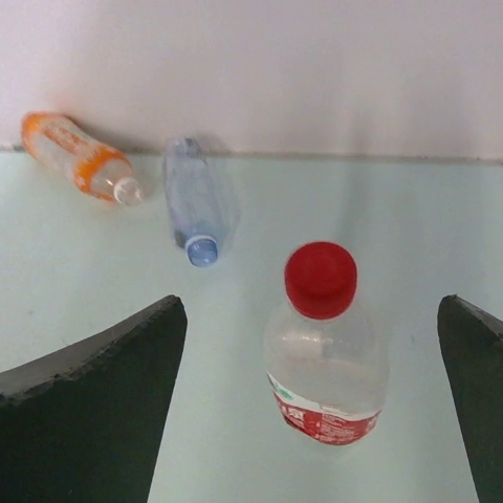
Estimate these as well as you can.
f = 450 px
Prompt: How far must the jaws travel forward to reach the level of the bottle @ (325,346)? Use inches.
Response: Approximately 1.4in.

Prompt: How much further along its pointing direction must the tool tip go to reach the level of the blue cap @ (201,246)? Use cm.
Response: Approximately 20.9cm.

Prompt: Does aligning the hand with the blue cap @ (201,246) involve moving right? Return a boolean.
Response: False

